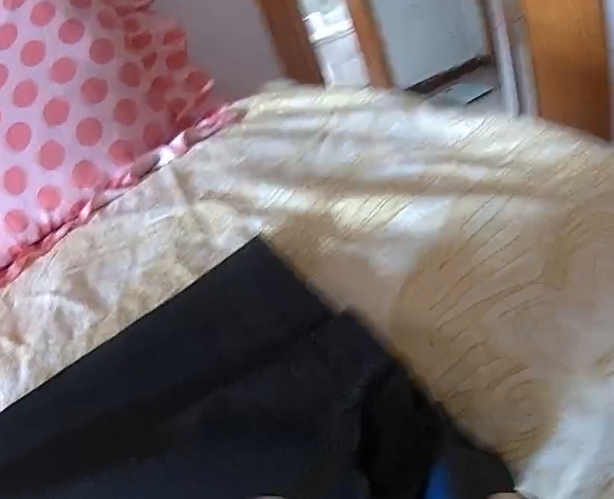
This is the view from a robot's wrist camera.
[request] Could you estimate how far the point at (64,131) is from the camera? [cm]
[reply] Around 39.3 cm.
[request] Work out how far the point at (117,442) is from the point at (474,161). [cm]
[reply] Around 21.3 cm.
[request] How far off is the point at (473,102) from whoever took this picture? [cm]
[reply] Around 206.4 cm.
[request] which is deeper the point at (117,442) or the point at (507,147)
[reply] The point at (507,147).
